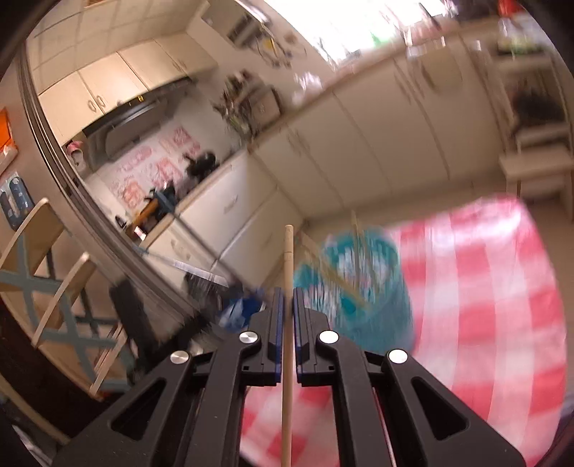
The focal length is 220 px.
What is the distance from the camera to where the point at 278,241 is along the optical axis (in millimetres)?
1567

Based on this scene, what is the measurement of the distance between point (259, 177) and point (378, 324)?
57.81 inches

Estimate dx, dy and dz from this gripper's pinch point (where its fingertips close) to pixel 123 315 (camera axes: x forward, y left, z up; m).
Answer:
(0.037, 0.167, -0.038)

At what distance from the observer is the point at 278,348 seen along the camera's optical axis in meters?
0.077

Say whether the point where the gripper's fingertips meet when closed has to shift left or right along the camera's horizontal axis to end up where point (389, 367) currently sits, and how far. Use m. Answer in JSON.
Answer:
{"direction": "right", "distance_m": 0.033}

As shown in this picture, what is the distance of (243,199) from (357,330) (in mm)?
1329

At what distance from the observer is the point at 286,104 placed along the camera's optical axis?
1.592 metres

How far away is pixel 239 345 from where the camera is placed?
0.242 feet

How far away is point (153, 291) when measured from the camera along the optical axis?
0.536m

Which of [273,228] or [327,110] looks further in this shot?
[273,228]

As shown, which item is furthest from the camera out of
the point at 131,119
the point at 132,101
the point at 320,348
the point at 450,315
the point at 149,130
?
the point at 149,130

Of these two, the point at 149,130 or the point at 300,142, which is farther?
the point at 149,130

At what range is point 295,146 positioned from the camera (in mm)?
1294

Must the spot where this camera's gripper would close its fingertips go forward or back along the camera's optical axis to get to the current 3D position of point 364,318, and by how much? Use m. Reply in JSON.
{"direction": "forward", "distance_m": 0.049}

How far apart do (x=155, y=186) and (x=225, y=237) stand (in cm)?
82.2

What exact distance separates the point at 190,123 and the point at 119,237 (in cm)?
171.5

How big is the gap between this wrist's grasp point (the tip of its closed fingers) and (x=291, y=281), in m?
0.013

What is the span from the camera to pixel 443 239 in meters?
0.331

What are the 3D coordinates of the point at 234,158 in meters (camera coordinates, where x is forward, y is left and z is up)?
(1.395, 0.364, 0.552)

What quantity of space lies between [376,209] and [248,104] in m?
1.369

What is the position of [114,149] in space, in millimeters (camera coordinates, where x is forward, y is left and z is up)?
(1192, 1341, 699)

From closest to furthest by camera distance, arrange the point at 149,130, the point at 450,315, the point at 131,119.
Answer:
the point at 450,315 < the point at 131,119 < the point at 149,130

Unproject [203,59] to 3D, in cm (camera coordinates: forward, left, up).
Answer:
(139.9, 77.7, 166.4)

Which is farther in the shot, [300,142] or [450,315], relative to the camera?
[300,142]

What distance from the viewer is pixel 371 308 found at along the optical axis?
17.4 centimetres

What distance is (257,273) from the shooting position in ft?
4.624

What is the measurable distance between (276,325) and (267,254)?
140.3 cm
